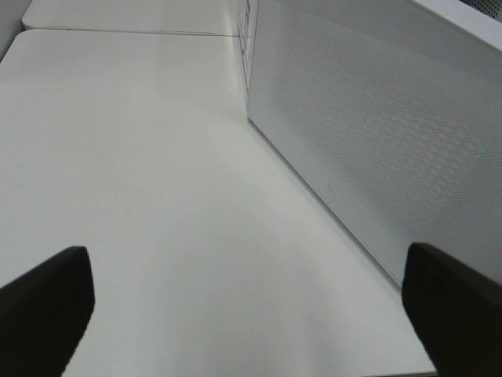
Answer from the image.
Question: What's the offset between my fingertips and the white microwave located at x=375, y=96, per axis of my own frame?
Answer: 10.7 centimetres right / 1.6 centimetres up / 21.9 centimetres forward

